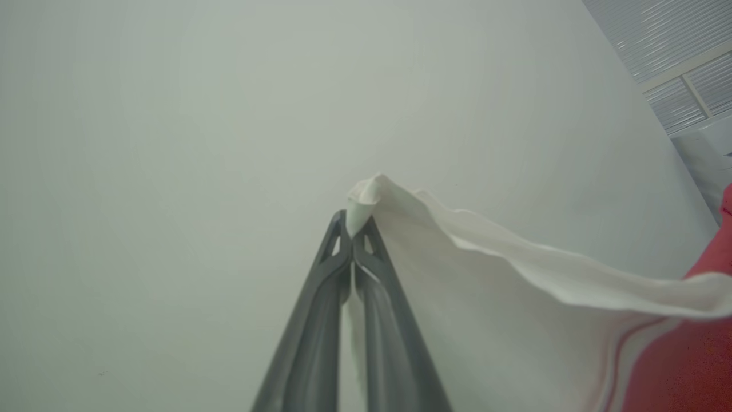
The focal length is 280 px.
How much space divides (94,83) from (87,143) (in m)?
0.105

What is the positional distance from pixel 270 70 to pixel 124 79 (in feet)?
0.776

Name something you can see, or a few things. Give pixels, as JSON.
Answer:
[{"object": "pale plain wall", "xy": [172, 143]}, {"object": "white sleeve", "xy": [514, 258]}, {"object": "ribbed window blind", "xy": [675, 52]}]

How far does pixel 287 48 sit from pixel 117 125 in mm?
303

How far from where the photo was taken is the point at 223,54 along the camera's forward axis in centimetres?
47.5

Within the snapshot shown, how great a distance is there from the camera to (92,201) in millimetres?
406

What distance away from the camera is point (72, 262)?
0.391 metres

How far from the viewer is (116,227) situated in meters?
0.407

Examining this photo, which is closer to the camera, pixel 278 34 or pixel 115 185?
pixel 115 185

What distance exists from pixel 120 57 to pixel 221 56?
0.165m

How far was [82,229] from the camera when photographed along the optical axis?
1.308 feet

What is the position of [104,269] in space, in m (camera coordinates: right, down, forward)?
(-0.381, 0.110, 0.394)

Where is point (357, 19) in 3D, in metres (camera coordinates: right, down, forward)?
(-0.015, -0.331, 0.526)

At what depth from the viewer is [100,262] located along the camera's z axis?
394mm

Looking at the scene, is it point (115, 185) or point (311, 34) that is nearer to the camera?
point (115, 185)

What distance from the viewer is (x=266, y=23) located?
49.0 centimetres

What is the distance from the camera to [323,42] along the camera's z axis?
1.671ft
